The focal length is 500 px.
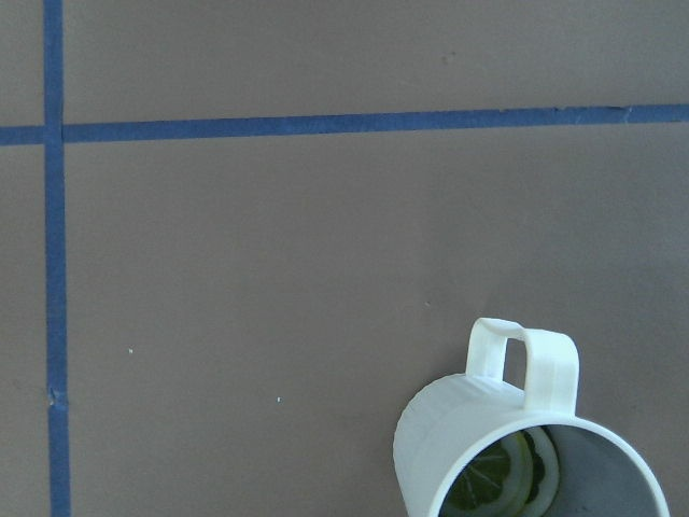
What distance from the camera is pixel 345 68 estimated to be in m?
0.267

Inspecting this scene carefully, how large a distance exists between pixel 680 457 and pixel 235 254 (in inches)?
10.25

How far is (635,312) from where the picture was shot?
0.882 feet

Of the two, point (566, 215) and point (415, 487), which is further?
point (566, 215)

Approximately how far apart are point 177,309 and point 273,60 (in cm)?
14.0

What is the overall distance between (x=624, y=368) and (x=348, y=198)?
17.3 centimetres

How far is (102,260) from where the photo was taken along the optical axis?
256 millimetres

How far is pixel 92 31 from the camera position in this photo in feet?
0.857

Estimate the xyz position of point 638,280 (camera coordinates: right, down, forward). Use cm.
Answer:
(15.8, 1.0, 27.0)

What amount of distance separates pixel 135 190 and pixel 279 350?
0.111 metres

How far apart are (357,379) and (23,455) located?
0.567 ft

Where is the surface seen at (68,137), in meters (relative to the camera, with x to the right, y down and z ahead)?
(-0.143, -0.064, 0.258)

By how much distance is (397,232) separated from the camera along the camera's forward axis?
264 mm

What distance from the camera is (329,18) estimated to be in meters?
0.268

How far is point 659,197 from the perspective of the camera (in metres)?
0.272

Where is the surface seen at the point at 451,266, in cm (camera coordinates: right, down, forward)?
(5.6, 0.3, 26.5)

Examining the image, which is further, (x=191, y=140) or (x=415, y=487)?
(x=191, y=140)

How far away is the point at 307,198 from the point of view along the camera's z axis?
26.3 centimetres

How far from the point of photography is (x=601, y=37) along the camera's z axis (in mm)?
275

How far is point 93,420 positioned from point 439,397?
0.569ft

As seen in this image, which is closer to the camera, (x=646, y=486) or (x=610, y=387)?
(x=646, y=486)
